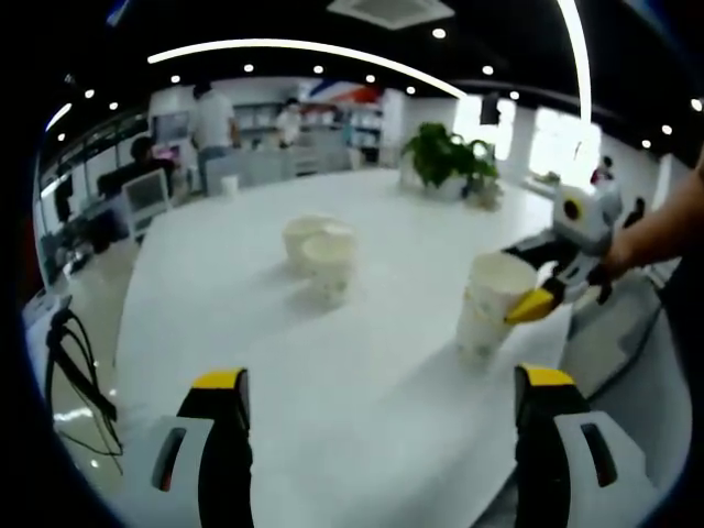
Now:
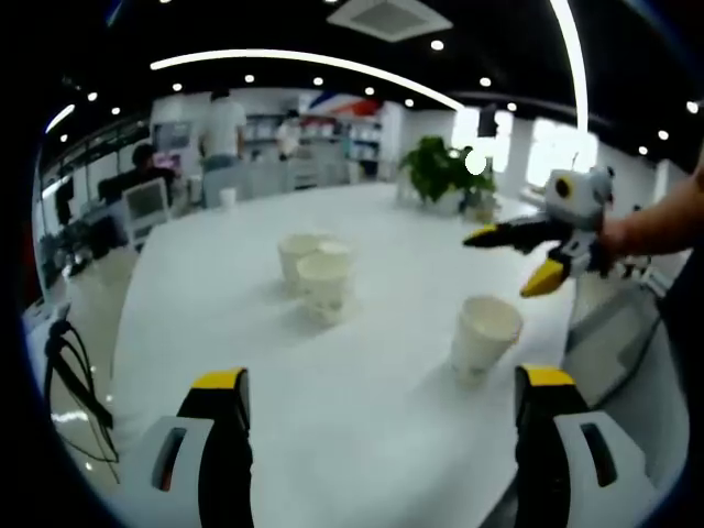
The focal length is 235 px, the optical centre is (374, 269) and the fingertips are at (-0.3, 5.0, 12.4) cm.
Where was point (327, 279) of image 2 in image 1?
[331, 262]
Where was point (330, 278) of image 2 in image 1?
[334, 261]
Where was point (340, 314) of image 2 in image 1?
[345, 295]
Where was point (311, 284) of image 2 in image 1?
[316, 266]
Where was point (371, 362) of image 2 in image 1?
[376, 343]
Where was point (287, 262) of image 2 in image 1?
[291, 245]
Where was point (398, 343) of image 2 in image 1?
[403, 324]
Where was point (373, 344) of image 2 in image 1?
[378, 326]
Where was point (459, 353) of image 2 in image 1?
[465, 332]
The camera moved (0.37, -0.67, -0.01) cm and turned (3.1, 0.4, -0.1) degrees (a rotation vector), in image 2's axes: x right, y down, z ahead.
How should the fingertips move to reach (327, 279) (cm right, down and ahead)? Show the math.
In image 1: (331, 262)
Lens distortion: small
Corrected for the turn = (331, 262) rotated by (-3.1, -0.4, 0.1) degrees = (329, 275)
Disparity in y = 275 - 279 = -4 px, too small to triangulate
Depth: about 28.2 cm
Right of the camera: about -5.8 cm
Down from the camera: about 1.2 cm
From the fingertips = (right, down, depth) - fingertips = (-5.8, 1.2, 28.2) - (-0.3, 5.0, 12.4) = (-5.5, -3.8, 15.8) cm
Is that point where the fingertips would close? no
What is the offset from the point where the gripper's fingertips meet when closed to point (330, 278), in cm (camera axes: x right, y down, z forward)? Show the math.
In image 1: (334, 261)
Lens distortion: small
Corrected for the turn = (334, 261) rotated by (-3.1, -0.4, 0.1) degrees = (332, 274)
Disparity in y = 274 - 278 = -4 px, too small to triangulate
Depth: about 28.3 cm
Right of the camera = (x - centre x) * depth / focal length = (330 - 374) * 28.3 / 235 = -5.3 cm
Down from the camera = (y - centre y) * depth / focal length = (278 - 269) * 28.3 / 235 = 1.1 cm
From the fingertips = (right, down, depth) - fingertips = (-5.3, 1.1, 28.3) - (-0.3, 5.0, 12.4) = (-5.0, -3.9, 15.9) cm
Is that point where the fingertips would close? no
